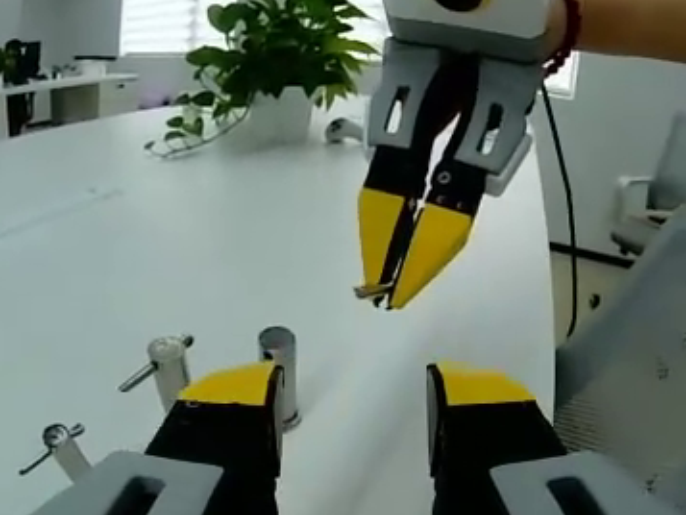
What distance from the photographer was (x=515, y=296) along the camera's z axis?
1.219ft

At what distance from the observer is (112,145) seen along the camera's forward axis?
74.8cm

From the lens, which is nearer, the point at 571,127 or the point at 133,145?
the point at 133,145

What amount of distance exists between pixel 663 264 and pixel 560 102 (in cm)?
218.8

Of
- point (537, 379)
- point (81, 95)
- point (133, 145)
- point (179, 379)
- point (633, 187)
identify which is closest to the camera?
point (179, 379)

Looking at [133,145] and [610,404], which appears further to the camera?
[133,145]

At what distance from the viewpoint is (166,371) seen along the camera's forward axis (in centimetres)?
18.2

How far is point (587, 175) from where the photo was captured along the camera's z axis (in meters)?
2.03

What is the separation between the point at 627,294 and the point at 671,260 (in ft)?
0.15

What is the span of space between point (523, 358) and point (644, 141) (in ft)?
7.43

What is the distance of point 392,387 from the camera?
0.27m

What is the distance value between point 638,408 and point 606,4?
0.880 feet

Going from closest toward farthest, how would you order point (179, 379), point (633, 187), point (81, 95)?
1. point (179, 379)
2. point (633, 187)
3. point (81, 95)

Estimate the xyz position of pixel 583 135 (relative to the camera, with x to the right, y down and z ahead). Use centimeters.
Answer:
(138.2, -64.7, 196.0)

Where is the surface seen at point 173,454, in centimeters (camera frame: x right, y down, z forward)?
(-3.2, 4.0, 6.8)

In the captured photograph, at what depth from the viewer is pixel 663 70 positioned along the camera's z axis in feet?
5.14

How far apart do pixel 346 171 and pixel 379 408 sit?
0.52 m

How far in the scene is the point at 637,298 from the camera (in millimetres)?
241

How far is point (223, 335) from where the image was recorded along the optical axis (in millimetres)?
295

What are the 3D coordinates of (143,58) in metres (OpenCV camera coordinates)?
(-1.967, -1.845, 3.248)

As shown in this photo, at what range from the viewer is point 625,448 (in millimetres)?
193

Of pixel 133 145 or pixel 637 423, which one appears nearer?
pixel 637 423

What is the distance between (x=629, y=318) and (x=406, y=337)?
0.569ft
